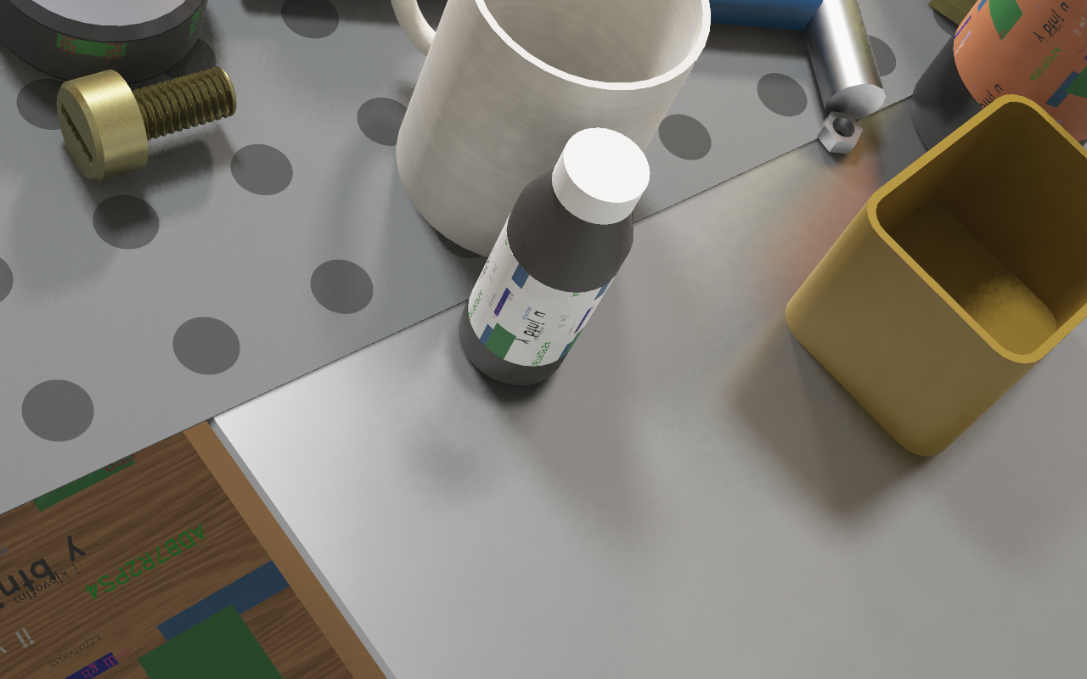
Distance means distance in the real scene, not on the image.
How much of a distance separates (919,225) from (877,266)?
0.359 feet

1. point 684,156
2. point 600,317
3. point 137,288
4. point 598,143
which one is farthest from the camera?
point 684,156

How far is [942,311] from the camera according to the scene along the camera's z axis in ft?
2.14

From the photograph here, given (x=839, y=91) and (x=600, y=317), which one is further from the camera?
(x=839, y=91)

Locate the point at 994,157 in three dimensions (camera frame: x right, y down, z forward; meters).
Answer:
(0.189, -0.076, 0.740)

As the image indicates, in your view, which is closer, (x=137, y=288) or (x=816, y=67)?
(x=137, y=288)

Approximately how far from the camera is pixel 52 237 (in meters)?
0.64

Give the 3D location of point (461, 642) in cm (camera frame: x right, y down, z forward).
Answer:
(-2.8, 10.4, 60.8)

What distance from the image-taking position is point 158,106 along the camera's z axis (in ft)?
2.13

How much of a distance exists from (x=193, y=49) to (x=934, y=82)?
0.32m

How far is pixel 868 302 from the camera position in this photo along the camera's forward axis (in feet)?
2.22

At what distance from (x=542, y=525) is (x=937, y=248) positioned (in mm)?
234

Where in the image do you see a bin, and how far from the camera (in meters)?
(981, 249), 0.768 meters

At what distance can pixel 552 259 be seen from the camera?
0.60 m

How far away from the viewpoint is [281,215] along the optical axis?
2.209 feet

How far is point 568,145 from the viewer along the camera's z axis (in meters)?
0.58

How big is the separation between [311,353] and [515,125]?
112mm

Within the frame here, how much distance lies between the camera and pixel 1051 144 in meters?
0.72

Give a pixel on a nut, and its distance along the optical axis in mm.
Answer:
(842,126), 778 mm
